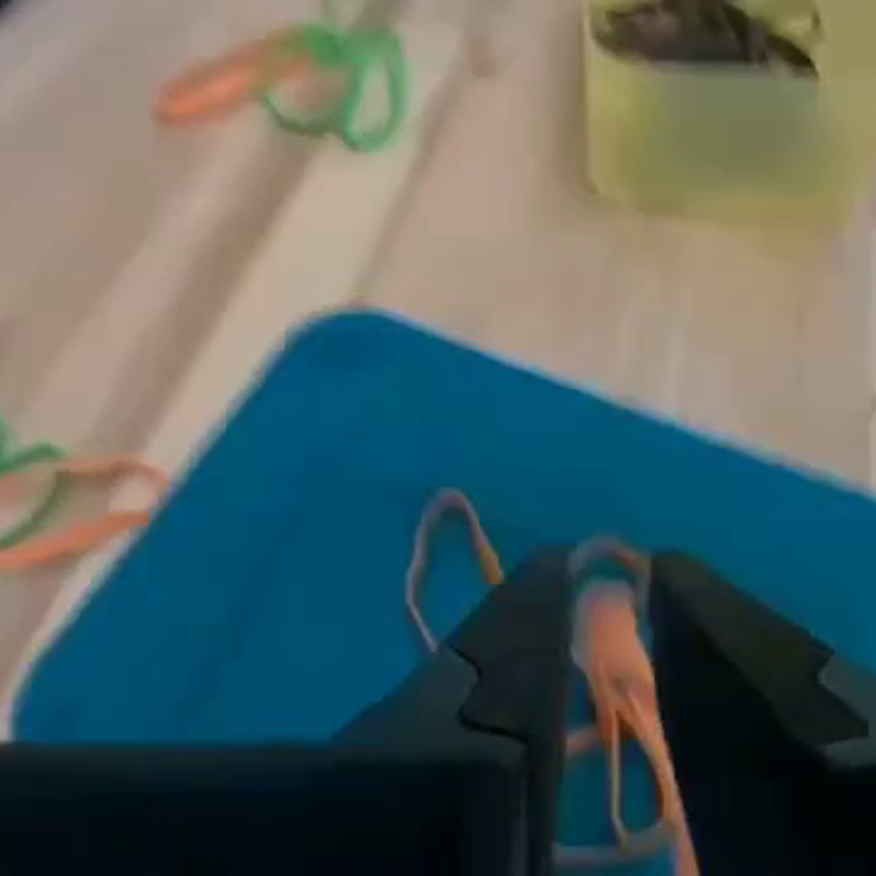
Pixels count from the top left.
How far must the jaws travel forward to reach the level of the yellow basket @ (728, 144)?
=> Around 8.6 inches forward.
I'm the arm. In my wrist camera, how far is the yellow basket above or below where I'm pointing?
=> Moving 2.2 inches up aligns it.
Give the lateral move that would center the gripper on the yellow basket.
=> My estimate is 2.3 inches right.
